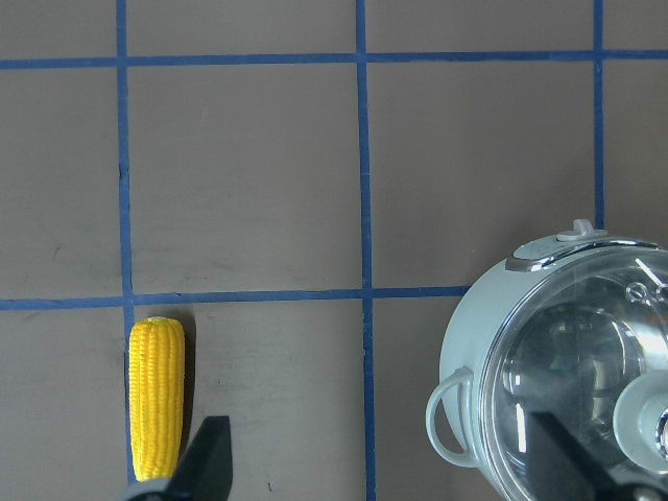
Input: Judging by depth only, is the point at column 246, row 427 nearer to the viewer than the point at column 606, row 234? Write 1 for yes and 0 for no.
Output: 0
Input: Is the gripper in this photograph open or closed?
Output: The gripper is open.
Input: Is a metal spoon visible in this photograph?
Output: No, there is no metal spoon visible in the photograph.
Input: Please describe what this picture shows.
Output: The picture shows a yellow ear of corn and a white pot with a transparent lid on a grey surface marked with a grid of blue lines, with parts of a dark gripper at the bottom edge.
Input: Depth reading at the pot at column 470, row 346? No need to be exact. Tell me briefly.
Output: Roughly 39 cm.
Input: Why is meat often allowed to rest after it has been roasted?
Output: Resting allows the juices to redistribute, so that the meat loses less moisture when it is carved.
Input: i need the depth for the corn at column 158, row 397
No need to be exact. Tell me briefly.
Output: Somewhere near 44 cm.
